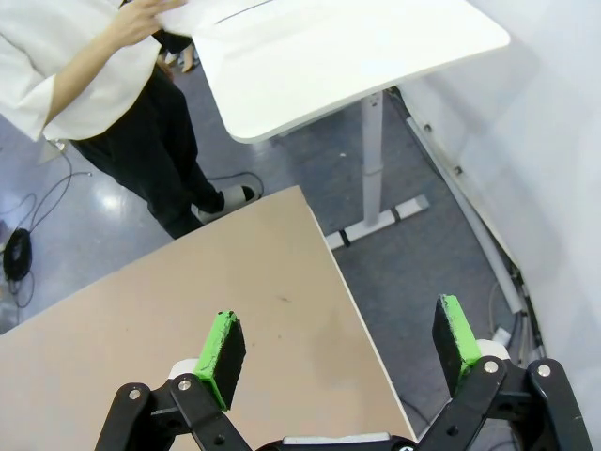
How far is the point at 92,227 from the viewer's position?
1676mm

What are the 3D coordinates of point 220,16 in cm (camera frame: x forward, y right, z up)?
(63.0, -18.0, 48.0)

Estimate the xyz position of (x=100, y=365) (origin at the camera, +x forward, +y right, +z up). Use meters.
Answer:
(0.391, -0.282, -0.188)

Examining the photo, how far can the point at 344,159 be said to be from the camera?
1.58 metres

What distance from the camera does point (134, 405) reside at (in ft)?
0.25

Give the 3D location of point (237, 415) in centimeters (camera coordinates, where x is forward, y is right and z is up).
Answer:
(34.8, -7.4, -21.3)

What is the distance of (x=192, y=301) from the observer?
420mm

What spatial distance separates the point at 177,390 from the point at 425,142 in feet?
5.27

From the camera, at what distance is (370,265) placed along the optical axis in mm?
1333

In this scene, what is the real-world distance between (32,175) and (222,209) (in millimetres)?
1852

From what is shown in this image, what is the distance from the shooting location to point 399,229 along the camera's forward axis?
4.525 ft

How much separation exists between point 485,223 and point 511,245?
0.17m

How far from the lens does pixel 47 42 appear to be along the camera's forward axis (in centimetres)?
42.5

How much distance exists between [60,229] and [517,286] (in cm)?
245.1

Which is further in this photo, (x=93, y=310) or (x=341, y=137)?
(x=341, y=137)

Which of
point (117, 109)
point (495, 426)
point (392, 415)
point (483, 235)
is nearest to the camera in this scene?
point (392, 415)

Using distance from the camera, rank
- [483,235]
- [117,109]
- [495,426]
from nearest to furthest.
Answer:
[117,109], [495,426], [483,235]

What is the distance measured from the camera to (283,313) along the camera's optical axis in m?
0.40

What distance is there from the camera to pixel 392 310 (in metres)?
1.25

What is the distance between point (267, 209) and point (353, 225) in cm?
97.1

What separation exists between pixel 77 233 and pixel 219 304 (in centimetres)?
175.3

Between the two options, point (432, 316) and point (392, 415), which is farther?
point (432, 316)
